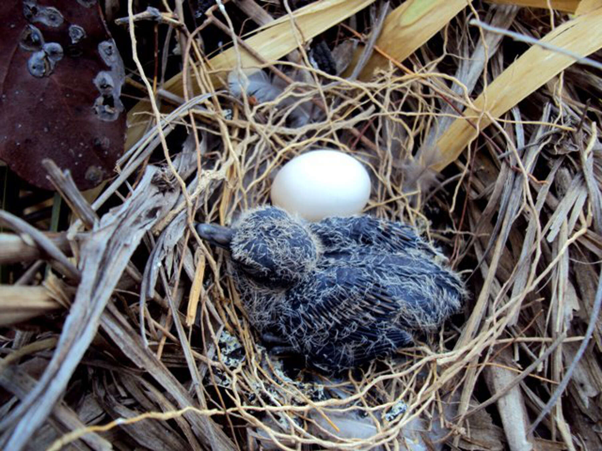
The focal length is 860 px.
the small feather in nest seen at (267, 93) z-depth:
21.4 centimetres
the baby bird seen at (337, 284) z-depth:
18.6 centimetres
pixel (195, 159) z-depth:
20.0 centimetres
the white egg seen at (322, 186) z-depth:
19.9 centimetres
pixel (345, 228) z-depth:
19.6 centimetres
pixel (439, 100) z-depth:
21.7 centimetres
